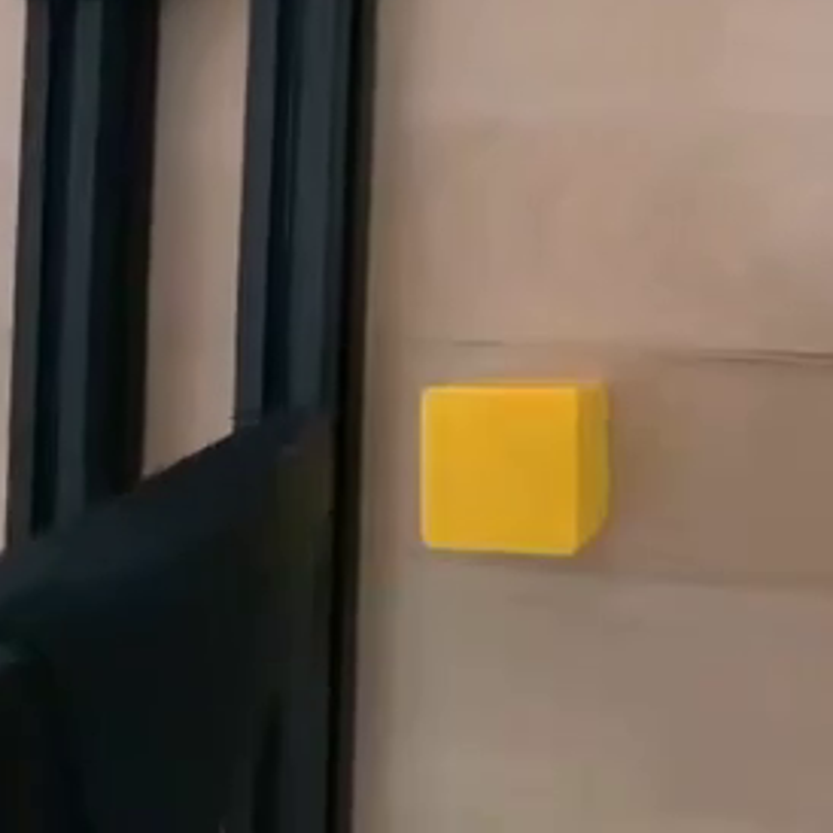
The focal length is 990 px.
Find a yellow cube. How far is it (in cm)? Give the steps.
Position in the image: (515, 436)
Opposite edges: (513, 384), (513, 551)
Span in pixels = 551 - 384 = 167 px
True span ≈ 3.0 cm
Distance from the camera = focal length * true span / span in pixels = 990 * 3.0 / 167 = 17.8 cm
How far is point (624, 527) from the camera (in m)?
0.198
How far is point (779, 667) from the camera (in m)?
0.190
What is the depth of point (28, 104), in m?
0.215
